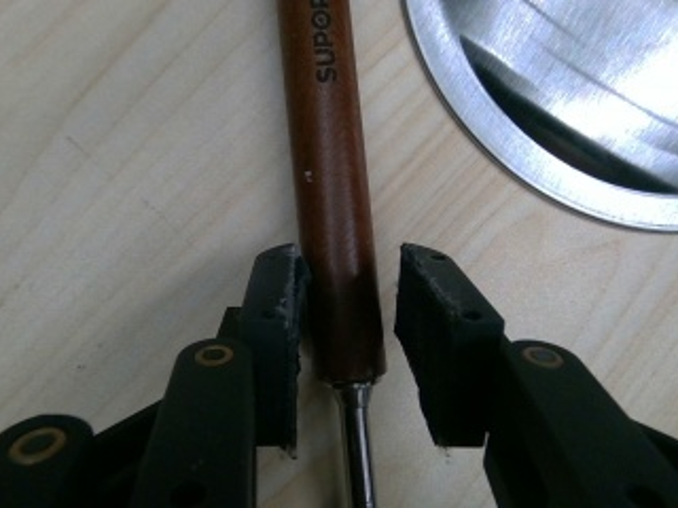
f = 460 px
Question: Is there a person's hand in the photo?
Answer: No, there is no person's hand in view.

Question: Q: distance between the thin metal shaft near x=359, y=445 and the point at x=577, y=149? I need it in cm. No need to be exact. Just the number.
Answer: 10

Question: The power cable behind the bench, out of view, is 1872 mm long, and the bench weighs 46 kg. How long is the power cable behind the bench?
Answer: The power cable is 1872 mm long.

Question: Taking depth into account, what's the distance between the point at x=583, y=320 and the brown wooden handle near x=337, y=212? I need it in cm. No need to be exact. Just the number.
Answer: 8

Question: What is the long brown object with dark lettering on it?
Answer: It is a wooden handle.

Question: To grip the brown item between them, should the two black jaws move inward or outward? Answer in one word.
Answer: Inward

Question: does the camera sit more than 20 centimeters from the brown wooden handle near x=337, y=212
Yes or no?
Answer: No.

